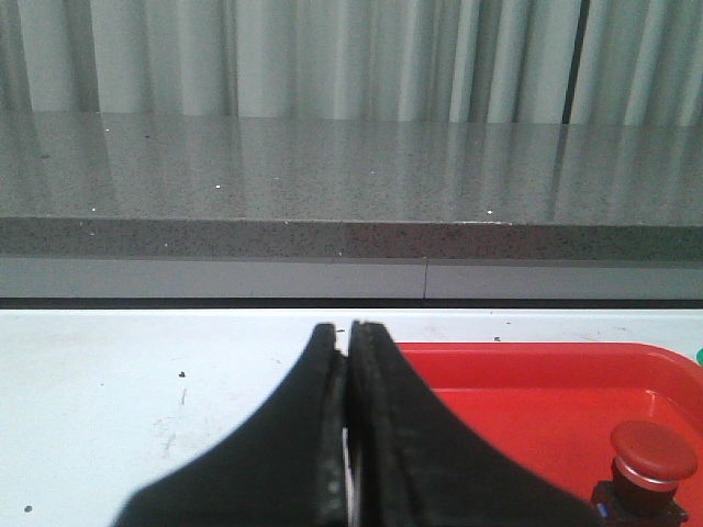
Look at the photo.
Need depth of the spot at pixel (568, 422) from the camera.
The distance from the camera to the spot at pixel (568, 422) comes out to 39.1cm.

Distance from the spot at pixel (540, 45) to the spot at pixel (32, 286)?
Measured in 3D, the distance from the spot at pixel (32, 286) to the spot at pixel (540, 45) is 88.7cm.

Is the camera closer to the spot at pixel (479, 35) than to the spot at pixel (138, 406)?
No

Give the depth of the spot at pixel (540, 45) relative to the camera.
Relative to the camera, the spot at pixel (540, 45) sits at a depth of 98.1cm.

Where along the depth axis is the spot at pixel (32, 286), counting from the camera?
From where the picture was taken, the spot at pixel (32, 286) is about 53.5cm away.

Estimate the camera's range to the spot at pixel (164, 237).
Along the camera's viewing axis, the spot at pixel (164, 237) is 51.3cm out.

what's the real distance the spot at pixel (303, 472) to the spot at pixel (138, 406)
The distance from the spot at pixel (303, 472) to the spot at pixel (138, 406) is 38.0cm.

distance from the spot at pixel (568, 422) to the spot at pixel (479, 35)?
The spot at pixel (568, 422) and the spot at pixel (479, 35) sit about 76.6cm from each other.

